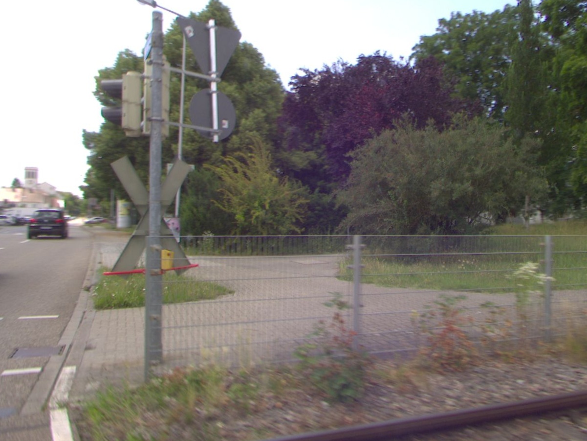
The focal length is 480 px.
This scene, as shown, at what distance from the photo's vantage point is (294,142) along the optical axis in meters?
25.8

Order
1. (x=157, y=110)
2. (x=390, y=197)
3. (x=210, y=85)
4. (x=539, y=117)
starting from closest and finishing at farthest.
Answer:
(x=157, y=110) < (x=210, y=85) < (x=390, y=197) < (x=539, y=117)

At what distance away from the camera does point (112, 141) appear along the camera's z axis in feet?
106

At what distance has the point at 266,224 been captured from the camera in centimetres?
1784

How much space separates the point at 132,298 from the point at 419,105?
1461cm

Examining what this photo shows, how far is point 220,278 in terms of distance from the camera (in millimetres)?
11222

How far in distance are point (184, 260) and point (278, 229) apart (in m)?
12.6

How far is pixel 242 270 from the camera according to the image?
496 inches

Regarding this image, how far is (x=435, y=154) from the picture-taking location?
12.3 m

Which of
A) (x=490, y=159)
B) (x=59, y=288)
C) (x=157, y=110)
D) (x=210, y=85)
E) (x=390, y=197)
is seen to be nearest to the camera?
(x=157, y=110)

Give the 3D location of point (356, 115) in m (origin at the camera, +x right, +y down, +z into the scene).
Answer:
(2.62, -4.17, 19.55)

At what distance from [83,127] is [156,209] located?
3130 cm

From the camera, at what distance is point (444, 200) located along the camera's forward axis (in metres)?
11.8

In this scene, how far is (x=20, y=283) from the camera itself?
1069cm

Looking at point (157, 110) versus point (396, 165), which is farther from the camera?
point (396, 165)

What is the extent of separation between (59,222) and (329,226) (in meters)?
16.2

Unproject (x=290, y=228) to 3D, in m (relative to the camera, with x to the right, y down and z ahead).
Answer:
(-0.08, 0.27, 18.21)

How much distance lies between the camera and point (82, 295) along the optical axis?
952 centimetres

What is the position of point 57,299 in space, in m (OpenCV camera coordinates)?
(-4.09, 1.33, 8.86)

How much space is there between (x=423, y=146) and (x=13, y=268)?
36.1ft

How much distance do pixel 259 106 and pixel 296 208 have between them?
16.5 m

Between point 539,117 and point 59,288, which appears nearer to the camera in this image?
point 59,288

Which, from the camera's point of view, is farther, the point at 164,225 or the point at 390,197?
the point at 390,197
